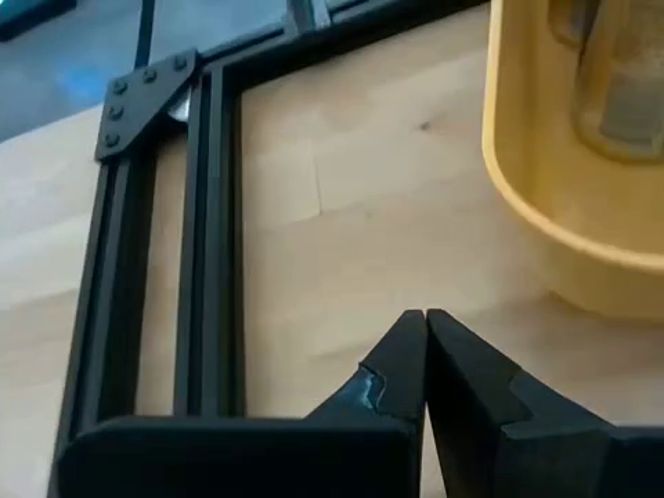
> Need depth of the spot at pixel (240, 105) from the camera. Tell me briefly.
The camera is 26.3 centimetres from the spot at pixel (240, 105).
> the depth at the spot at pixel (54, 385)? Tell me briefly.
About 22.3 centimetres.
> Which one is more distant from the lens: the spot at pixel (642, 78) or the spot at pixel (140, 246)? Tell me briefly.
The spot at pixel (140, 246) sits farther back.
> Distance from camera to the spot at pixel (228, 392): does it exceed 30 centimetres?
No.
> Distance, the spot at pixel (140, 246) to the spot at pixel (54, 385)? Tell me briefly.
Looks like 7.6 centimetres.
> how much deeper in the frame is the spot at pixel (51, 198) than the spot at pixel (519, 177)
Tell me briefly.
12.5 centimetres.
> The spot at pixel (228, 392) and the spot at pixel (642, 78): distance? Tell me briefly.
~18.9 centimetres
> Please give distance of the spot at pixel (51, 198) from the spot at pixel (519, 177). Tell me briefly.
About 27.5 centimetres, straight-line.
